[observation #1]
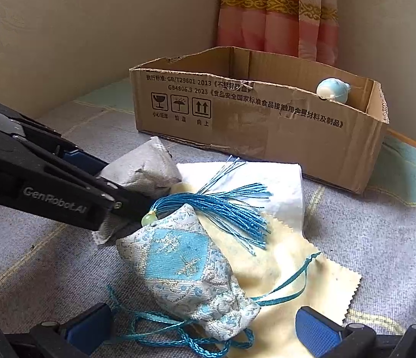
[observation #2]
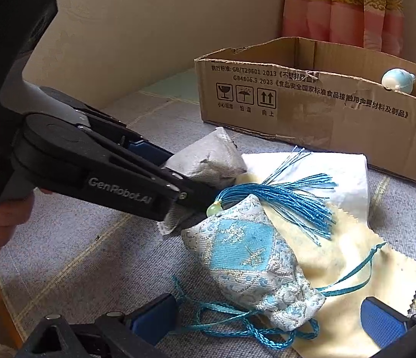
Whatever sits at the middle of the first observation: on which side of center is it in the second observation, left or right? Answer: Right.
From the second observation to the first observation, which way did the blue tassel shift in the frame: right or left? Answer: Left.
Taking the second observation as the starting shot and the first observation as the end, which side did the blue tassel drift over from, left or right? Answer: Right.
